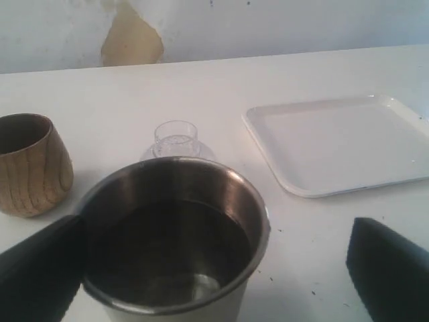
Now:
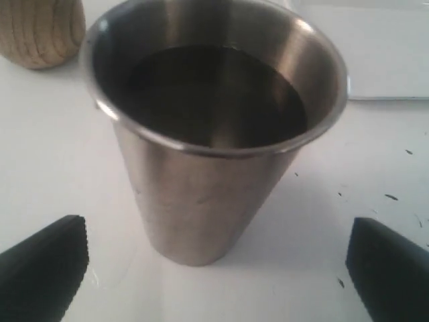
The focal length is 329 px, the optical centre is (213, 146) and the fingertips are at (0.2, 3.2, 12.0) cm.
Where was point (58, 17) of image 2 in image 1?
[48, 174]
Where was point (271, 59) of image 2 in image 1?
[217, 202]
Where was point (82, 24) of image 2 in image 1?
[69, 172]
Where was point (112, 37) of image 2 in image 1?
[87, 215]
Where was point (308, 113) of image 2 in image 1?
[250, 241]
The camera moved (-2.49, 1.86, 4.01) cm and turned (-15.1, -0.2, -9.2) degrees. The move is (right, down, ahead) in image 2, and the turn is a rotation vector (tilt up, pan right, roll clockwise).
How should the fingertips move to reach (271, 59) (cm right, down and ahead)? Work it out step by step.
Match in image 1: (217, 202)
Lens distortion: small
Corrected for the turn = (217, 202) rotated by (15.1, 0.2, 9.2) degrees = (216, 115)
Parallax in y = 115 - 59 = 56 px
Pixels from centre = 115 - 146 = -31 px
Depth = (focal length × move down - pixels from centre × move ahead) / parallax = (329 × 1.86 - (-31) × 4.01) / 56 = (611.94 - (-124.31)) / 56 = 736.25 / 56 = 13.1 cm
Right of the camera = (x - centre x) × depth / focal length = (271 - 213) × 13.1 / 329 = 2.3 cm
Down from the camera = (y - centre y) × depth / focal length = (59 - 146) × 13.1 / 329 = -3.5 cm
From the fingertips = (right, down, depth) - fingertips = (2.3, -3.5, 13.1) - (0.2, 3.2, 12.0) = (2.1, -6.7, 1.1) cm
Between the fingers? no
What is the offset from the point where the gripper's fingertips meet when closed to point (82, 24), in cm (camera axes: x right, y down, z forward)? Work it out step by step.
Match in image 1: (69, 172)
Lens distortion: small
Corrected for the turn = (69, 172) rotated by (15.1, 0.2, 9.2) degrees = (72, 61)
Parallax in y = 61 - 24 = 37 px
Pixels from centre = 61 - 146 = -85 px
Depth = (focal length × move down - pixels from centre × move ahead) / parallax = (329 × 1.86 - (-85) × 4.01) / 37 = (611.94 - (-340.85)) / 37 = 952.79 / 37 = 25.8 cm
Right of the camera ≈ -10.2 cm
Down from the camera ≈ -9.4 cm
From the fingertips = (right, down, depth) - fingertips = (-10.2, -9.4, 25.8) - (0.2, 3.2, 12.0) = (-10.4, -12.6, 13.8) cm
Between the fingers? no
